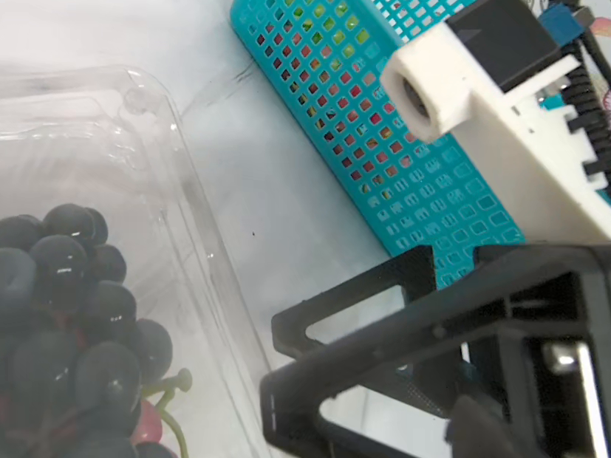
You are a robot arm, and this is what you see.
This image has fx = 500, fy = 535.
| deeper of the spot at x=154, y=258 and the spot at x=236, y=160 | The spot at x=236, y=160 |
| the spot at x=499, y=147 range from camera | 7.1 in |
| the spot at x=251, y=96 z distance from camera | 13.8 in |
